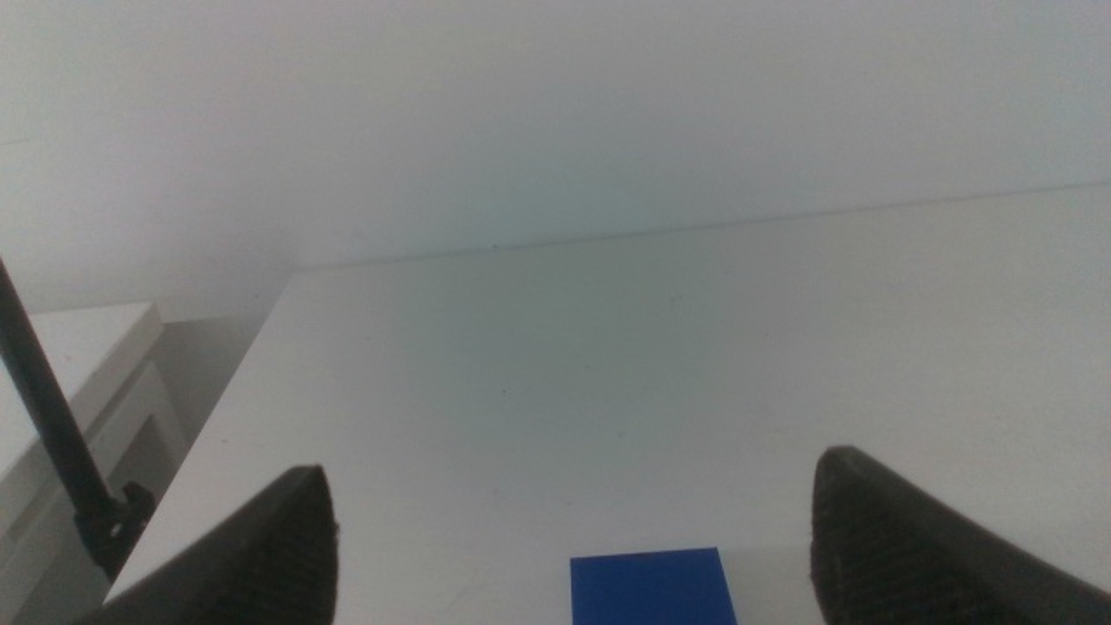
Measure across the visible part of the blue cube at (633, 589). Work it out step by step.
Actual span ≈ 5.0 cm
Edges: (571, 592), (727, 585)
Span in pixels = sqrt((727 - 571)^2 + (592 - 585)^2) = 156 px
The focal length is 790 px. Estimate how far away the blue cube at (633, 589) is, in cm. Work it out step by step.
Depth = focal length * actual span / span in pixels = 790 * 5.0 / 156 = 25.3 cm
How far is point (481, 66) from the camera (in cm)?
55.9
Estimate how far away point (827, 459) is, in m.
0.11
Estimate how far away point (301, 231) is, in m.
0.62
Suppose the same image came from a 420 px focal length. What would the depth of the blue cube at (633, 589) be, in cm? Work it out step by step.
Depth = focal length * actual span / span in pixels = 420 * 5.0 / 156 = 13.5 cm
